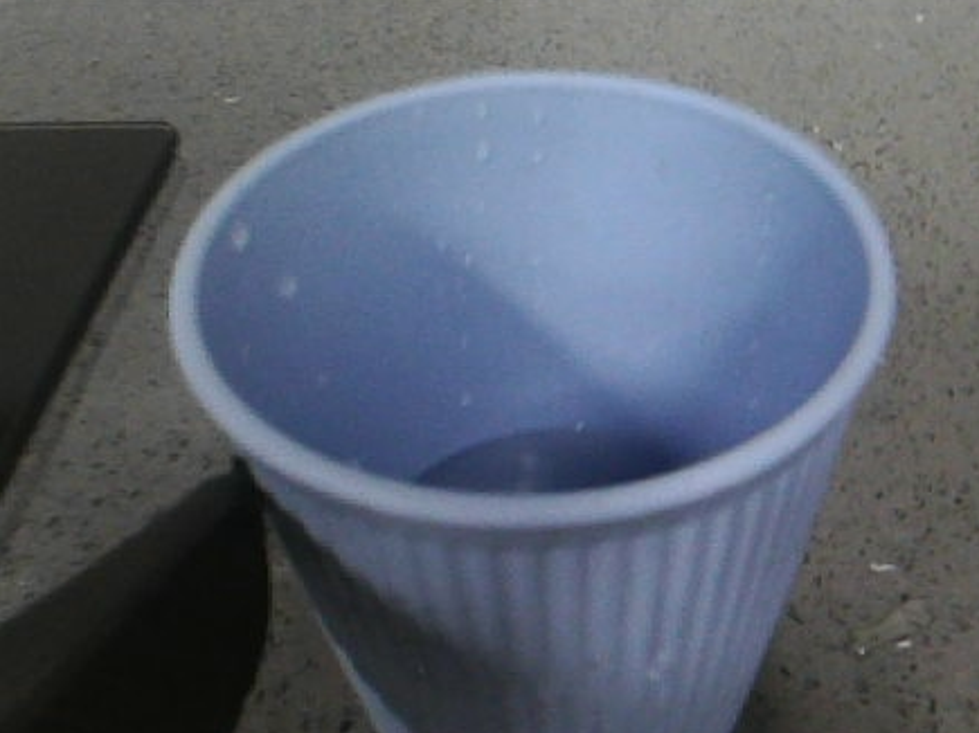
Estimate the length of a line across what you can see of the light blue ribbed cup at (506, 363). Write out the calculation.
Actual span ≈ 9.0 cm
Opposite edges: (370, 711), (619, 79)
Span in pixels = sqrt((619 - 370)^2 + (711 - 79)^2) = 679 px
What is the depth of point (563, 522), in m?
0.10
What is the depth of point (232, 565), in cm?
9.6
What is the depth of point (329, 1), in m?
0.41
